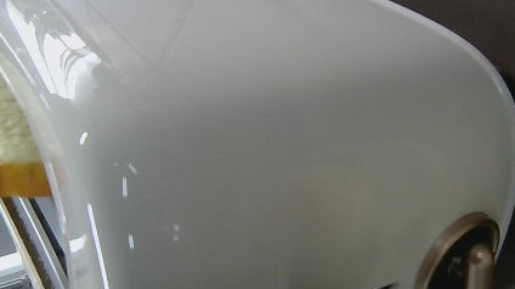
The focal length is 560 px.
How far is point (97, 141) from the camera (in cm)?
13.8
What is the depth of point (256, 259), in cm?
15.0
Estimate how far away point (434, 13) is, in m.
0.24
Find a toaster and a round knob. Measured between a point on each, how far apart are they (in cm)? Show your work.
Toaster: pixel (247, 137), depth ≈ 15.0 cm
Round knob: pixel (460, 266), depth ≈ 19.0 cm
Difference in the image plane ≈ 8.2 cm
Depth difference = 19.0 - 15.0 = 4.0 cm
Distance = √(difference in the image plane² + depth difference²) = √(8.2² + 4.0²) = 9.1 cm
